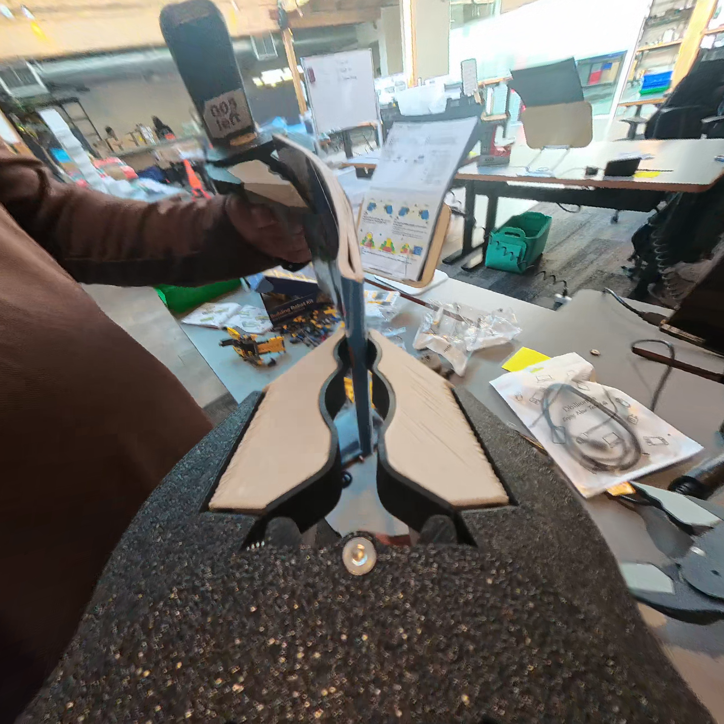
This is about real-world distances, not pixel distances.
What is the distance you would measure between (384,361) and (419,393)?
0.021 meters

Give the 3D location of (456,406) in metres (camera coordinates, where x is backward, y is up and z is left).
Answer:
(-0.090, -0.013, -0.028)

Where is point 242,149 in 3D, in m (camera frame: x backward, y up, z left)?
(-0.258, 0.181, 0.102)

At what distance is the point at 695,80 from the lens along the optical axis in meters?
2.151

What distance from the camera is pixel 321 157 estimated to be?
133.94 inches

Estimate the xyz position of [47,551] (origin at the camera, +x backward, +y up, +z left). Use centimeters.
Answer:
(-17.4, -10.8, 18.0)

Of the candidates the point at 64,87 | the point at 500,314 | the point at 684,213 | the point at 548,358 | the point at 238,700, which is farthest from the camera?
the point at 64,87

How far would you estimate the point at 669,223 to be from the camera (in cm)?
152.3

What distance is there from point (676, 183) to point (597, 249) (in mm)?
1181

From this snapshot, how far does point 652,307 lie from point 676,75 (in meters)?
6.381

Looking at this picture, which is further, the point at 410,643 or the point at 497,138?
the point at 497,138

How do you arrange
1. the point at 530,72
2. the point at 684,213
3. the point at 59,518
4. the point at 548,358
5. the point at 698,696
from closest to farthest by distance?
the point at 59,518, the point at 698,696, the point at 548,358, the point at 530,72, the point at 684,213

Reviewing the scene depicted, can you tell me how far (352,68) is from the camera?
319.6 centimetres

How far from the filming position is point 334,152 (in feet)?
14.029

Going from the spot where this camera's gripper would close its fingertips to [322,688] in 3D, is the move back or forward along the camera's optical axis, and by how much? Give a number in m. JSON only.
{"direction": "back", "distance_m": 0.114}

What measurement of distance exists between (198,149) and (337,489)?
624.0cm

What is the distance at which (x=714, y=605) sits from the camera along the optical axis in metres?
0.234

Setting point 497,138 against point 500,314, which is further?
point 497,138

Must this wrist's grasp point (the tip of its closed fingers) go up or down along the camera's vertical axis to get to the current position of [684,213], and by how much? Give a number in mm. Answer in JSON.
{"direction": "up", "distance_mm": 715}

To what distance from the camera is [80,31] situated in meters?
4.133

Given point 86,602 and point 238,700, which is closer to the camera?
point 238,700

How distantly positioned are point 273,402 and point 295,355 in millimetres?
761

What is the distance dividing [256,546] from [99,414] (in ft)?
0.725

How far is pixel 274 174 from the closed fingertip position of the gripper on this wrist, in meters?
0.154

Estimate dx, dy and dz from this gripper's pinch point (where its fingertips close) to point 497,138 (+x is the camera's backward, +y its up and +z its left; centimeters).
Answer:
(-179.1, 141.8, -87.0)

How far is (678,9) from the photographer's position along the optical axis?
4742 millimetres

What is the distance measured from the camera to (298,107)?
3.981 m
